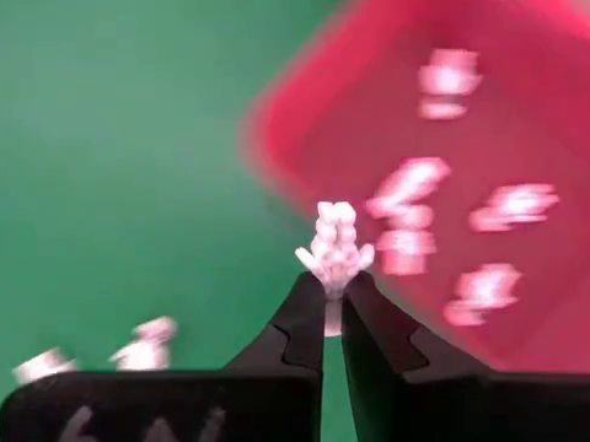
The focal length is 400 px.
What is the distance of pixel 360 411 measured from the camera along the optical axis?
0.261ft

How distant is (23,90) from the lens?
235 mm

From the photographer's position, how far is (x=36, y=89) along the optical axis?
235mm

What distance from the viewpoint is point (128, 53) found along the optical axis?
234 mm

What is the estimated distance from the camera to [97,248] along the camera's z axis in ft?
0.755

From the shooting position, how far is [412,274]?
0.206 m

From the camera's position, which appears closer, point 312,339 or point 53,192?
point 312,339

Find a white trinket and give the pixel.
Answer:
(332, 249)

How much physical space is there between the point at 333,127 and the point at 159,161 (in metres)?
0.102

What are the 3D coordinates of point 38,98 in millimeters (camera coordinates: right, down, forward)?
(-152, -73, 235)

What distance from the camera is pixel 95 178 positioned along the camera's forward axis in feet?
0.760

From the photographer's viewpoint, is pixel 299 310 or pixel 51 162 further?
pixel 51 162

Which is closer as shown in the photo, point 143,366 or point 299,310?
point 299,310

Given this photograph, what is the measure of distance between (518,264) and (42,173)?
0.270 m

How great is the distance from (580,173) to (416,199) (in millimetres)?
85

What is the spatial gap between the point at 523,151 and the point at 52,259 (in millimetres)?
267

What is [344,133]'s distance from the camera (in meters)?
0.209

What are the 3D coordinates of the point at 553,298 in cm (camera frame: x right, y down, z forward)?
(13.2, 4.0, 20.2)
